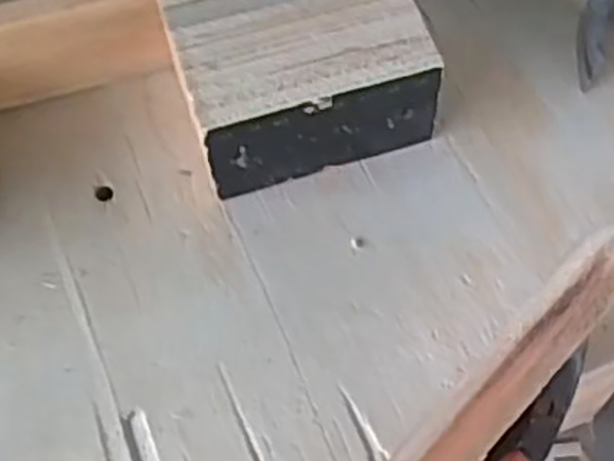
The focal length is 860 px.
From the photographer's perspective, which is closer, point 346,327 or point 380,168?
point 346,327

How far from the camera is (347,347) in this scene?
405mm

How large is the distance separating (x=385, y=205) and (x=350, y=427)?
0.388 ft

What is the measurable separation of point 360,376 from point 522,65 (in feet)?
0.681

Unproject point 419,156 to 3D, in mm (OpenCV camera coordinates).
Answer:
(60, -39, 452)

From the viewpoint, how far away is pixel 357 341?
1.333 ft

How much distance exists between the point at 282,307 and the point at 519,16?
0.229 m

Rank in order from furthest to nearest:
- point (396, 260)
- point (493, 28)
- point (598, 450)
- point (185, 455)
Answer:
point (598, 450), point (493, 28), point (396, 260), point (185, 455)

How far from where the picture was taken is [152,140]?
47.1 cm

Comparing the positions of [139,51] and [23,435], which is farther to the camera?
[139,51]

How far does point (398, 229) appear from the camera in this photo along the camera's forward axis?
43.5 cm

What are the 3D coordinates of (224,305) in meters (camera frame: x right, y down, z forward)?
(-0.040, 0.037, 0.419)

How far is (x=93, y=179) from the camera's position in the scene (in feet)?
1.519

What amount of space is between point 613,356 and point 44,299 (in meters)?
0.277

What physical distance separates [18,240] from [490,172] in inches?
9.73

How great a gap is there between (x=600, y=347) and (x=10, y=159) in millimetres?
324

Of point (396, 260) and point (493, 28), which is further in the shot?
point (493, 28)

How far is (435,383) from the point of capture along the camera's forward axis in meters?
0.392

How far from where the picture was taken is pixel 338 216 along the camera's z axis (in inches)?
17.30

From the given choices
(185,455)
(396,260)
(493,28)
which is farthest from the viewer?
(493,28)

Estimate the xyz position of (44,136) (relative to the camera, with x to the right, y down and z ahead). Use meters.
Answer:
(-0.145, -0.051, 0.481)

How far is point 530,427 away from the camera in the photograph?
1.123ft

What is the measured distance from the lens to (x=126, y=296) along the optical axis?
425 millimetres
